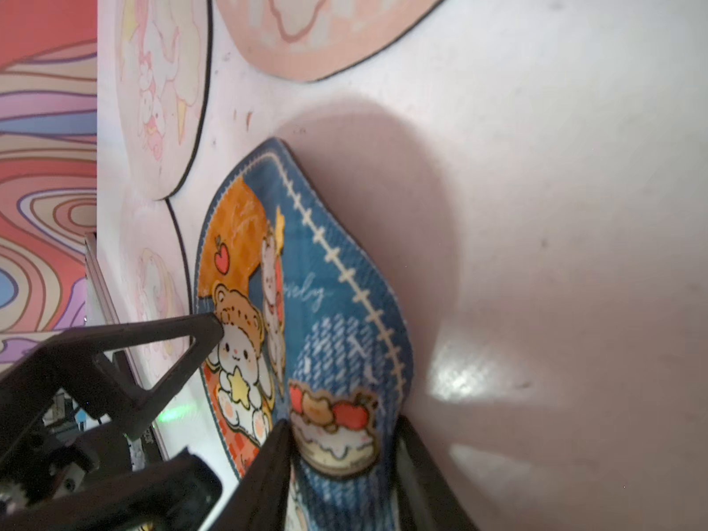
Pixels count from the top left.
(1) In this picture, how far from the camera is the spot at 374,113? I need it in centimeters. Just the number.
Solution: 9.4
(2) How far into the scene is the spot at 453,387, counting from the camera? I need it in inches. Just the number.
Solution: 3.5
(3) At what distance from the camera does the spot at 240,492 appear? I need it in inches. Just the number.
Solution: 2.6
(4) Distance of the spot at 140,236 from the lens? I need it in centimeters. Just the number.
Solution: 27.2
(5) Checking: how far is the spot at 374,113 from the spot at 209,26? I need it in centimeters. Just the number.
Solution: 12.7
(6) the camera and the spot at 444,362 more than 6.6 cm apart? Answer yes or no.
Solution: yes
